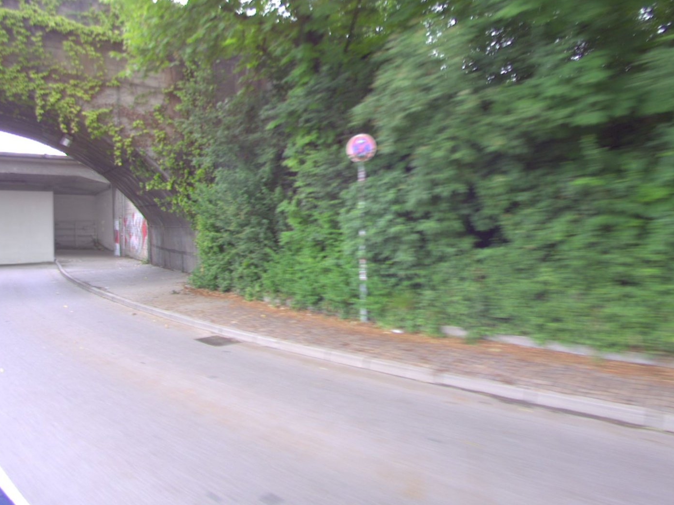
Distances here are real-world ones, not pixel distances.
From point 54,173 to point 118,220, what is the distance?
418 centimetres

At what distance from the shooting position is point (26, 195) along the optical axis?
36.9 m

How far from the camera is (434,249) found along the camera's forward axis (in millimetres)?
7124

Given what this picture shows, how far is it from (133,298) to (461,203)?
9.07 m

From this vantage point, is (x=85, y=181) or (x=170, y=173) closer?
(x=170, y=173)

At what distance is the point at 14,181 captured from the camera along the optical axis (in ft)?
95.5

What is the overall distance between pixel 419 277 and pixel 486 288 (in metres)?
1.33

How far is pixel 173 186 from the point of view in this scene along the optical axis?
14.7 meters

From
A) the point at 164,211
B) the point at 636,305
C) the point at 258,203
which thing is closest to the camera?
the point at 636,305

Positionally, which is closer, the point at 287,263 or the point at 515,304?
the point at 515,304

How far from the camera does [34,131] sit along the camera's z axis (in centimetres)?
1704

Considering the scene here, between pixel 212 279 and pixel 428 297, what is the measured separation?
6.97m

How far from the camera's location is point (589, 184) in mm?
5489

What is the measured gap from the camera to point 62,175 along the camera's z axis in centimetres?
2839

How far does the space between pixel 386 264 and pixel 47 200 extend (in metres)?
44.5

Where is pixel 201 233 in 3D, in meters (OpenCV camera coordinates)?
(-4.18, -0.59, 15.03)

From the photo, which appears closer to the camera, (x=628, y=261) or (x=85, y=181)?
(x=628, y=261)

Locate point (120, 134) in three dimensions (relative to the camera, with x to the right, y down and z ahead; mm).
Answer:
(-6140, -3251, 13820)

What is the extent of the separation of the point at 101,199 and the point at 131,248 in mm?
10422

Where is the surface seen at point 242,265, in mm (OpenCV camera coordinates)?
(-2242, 296, 11623)

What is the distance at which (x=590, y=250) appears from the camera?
211 inches

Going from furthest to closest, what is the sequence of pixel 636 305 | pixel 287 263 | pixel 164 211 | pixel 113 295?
pixel 164 211
pixel 113 295
pixel 287 263
pixel 636 305

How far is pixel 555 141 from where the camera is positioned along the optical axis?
19.3 feet
